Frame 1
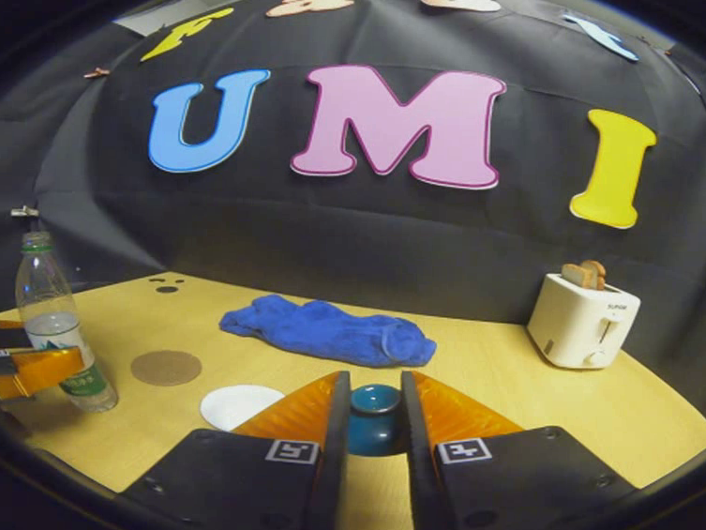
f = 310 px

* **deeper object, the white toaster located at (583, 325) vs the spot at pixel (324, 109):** spot at pixel (324, 109)
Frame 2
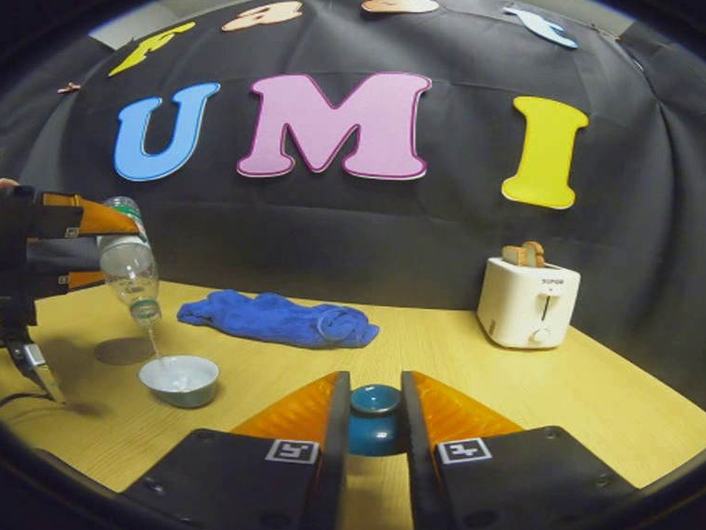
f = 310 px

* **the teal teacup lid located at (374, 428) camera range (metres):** 0.110
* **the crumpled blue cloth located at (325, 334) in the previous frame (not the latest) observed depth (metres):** 0.505
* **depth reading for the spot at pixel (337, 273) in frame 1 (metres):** 0.664
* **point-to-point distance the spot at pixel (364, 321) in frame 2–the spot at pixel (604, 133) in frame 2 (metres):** 0.817
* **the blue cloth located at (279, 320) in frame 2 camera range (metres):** 0.535
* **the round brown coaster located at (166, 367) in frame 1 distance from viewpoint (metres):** 0.348
